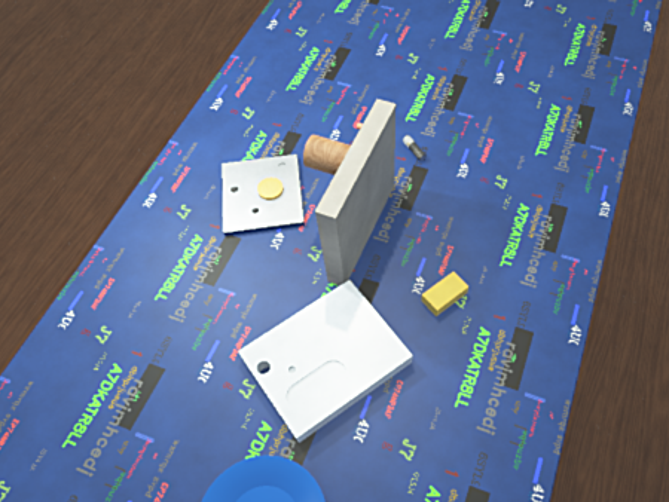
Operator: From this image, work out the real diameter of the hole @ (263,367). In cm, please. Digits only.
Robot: 1.9
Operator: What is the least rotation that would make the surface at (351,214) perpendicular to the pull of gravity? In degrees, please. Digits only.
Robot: 90
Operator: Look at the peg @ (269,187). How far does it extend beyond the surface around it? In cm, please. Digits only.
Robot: 0.7
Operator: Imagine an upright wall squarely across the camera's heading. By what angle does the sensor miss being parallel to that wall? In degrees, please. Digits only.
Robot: 57
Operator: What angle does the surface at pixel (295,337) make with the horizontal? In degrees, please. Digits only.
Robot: 0
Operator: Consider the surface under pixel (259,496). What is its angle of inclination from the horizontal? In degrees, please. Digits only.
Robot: 0
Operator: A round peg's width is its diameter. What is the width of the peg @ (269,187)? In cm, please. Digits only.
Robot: 4.1
